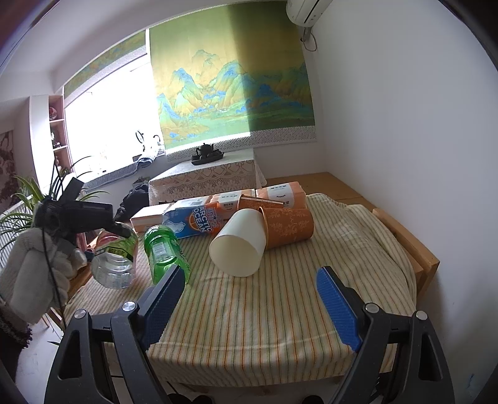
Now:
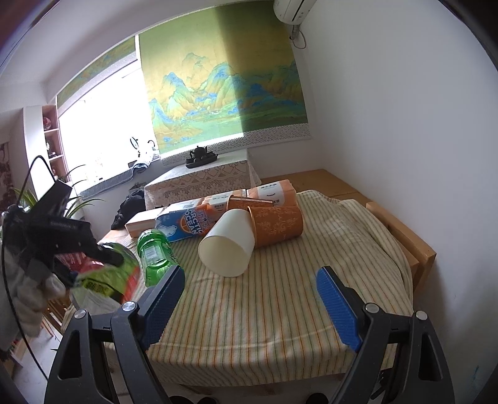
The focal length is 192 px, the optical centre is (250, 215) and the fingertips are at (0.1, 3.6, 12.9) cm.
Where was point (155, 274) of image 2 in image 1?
[161, 271]
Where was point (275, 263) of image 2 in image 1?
[286, 265]
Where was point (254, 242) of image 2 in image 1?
[266, 243]
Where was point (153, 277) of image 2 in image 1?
[159, 275]
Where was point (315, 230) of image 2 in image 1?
[324, 233]
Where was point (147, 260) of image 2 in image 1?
[155, 256]
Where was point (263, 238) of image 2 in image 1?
[274, 239]
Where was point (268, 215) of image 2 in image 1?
[280, 216]
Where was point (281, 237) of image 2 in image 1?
[291, 239]
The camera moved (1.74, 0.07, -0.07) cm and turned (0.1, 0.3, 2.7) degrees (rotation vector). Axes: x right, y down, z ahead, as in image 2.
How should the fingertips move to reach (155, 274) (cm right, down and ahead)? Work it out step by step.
Same point in image 1: (161, 271)
Lens distortion: too large to triangulate
Estimated depth ~ 23.8 cm
Right of the camera ~ -13.3 cm
Down from the camera ~ 8.3 cm
Offset = (right, down, depth) - fingertips = (-13.3, 8.3, 23.8) - (0.1, 3.6, 12.9) = (-13.4, 4.7, 10.9) cm
Between the fingers? no
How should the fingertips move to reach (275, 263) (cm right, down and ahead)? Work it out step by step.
Same point in image 1: (286, 265)
Lens distortion: too large to triangulate
Estimated depth ~ 28.1 cm
Right of the camera ~ 3.9 cm
Down from the camera ~ 7.4 cm
Offset = (right, down, depth) - fingertips = (3.9, 7.4, 28.1) - (0.1, 3.6, 12.9) = (3.8, 3.8, 15.2) cm
Between the fingers? no
